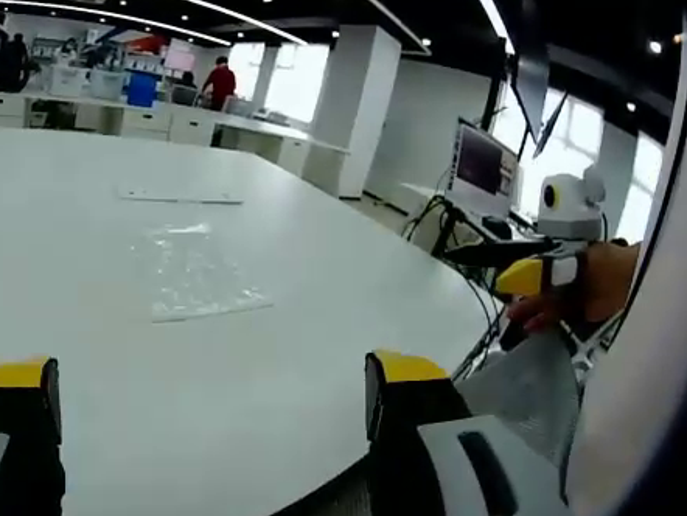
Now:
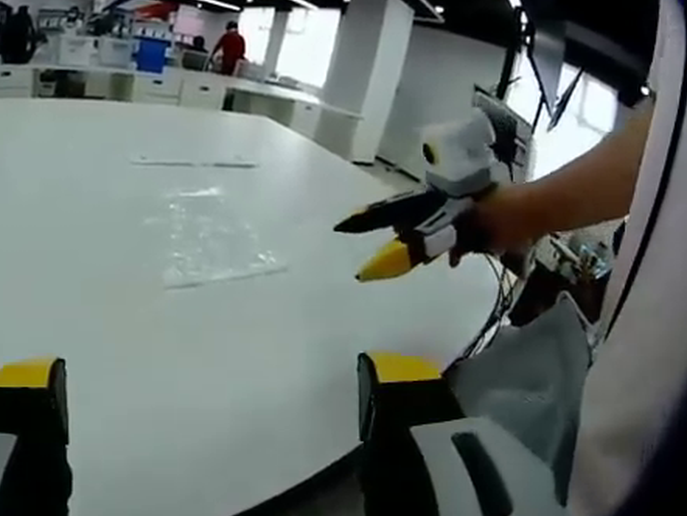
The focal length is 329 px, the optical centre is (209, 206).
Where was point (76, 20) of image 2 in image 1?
[71, 51]
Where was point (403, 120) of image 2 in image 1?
[390, 154]
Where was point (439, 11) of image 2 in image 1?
[426, 44]
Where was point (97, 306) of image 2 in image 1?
[86, 338]
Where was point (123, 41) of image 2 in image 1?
[114, 73]
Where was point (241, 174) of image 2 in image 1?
[229, 212]
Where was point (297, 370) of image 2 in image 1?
[284, 401]
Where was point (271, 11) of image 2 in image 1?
[261, 47]
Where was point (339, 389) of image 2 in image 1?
[326, 419]
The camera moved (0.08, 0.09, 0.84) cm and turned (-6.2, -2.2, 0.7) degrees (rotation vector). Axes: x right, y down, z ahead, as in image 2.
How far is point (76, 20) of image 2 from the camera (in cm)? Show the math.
In image 1: (71, 51)
Lens distortion: too large to triangulate
Depth by eye ≈ 537.0 cm
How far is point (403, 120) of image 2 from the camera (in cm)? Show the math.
In image 1: (390, 154)
Lens distortion: too large to triangulate
Depth by eye ≈ 437.5 cm
